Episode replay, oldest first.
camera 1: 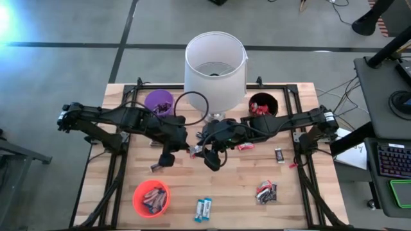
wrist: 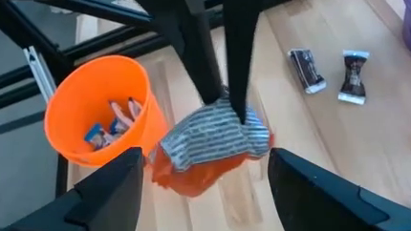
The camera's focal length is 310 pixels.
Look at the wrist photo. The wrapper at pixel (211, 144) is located 0.5 in from the end effector's fingertips.
